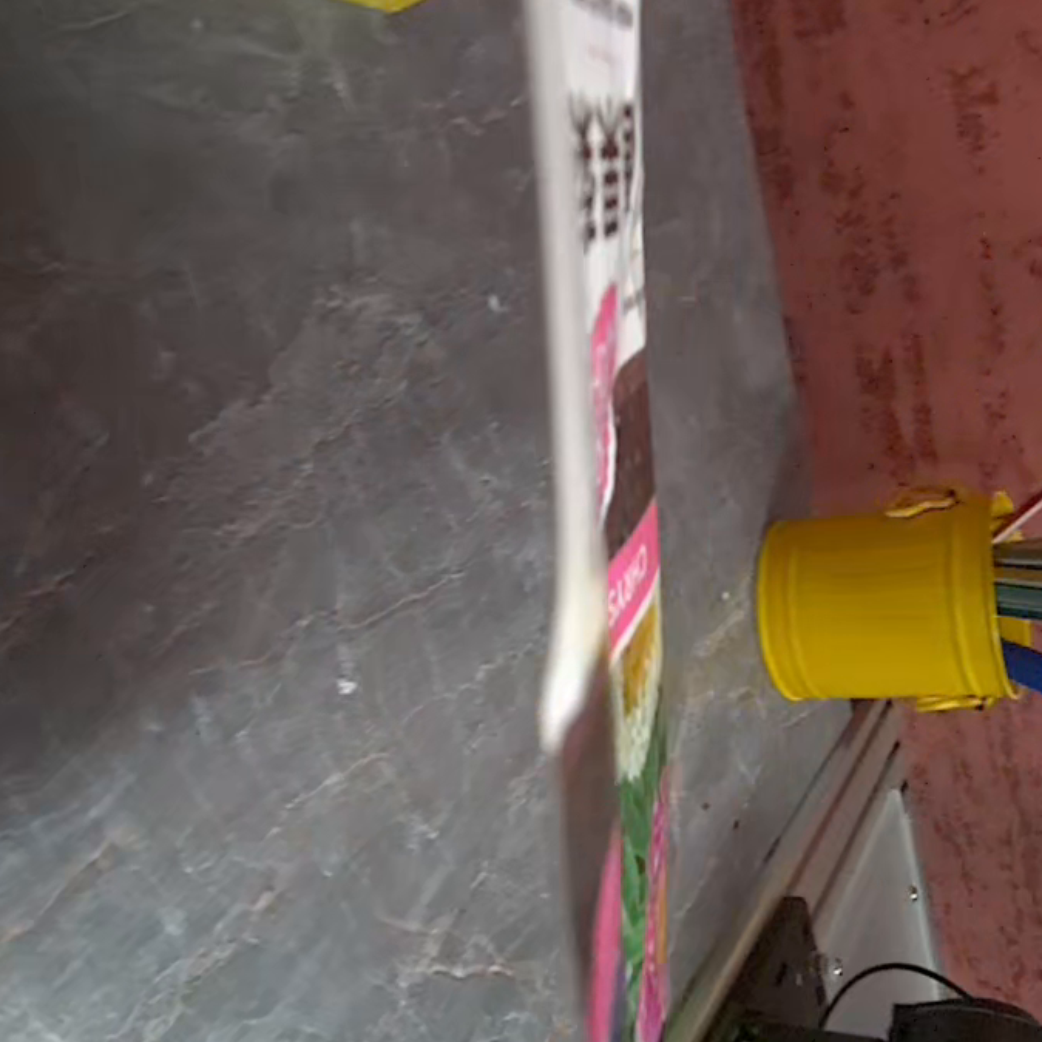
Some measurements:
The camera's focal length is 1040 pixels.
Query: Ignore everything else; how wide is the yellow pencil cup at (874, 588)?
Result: about 112 mm
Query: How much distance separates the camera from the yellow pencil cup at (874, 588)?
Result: about 496 mm
